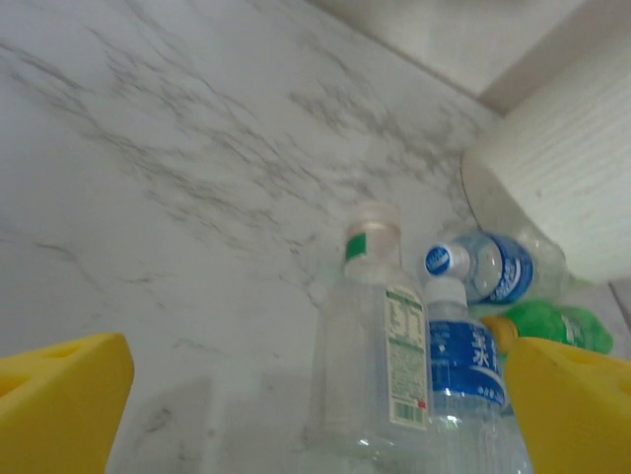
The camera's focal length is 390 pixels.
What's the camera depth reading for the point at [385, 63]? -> 48.0 cm, roughly.
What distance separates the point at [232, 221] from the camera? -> Estimated at 25.6 cm.
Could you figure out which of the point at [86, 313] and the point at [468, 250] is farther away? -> The point at [468, 250] is further away.
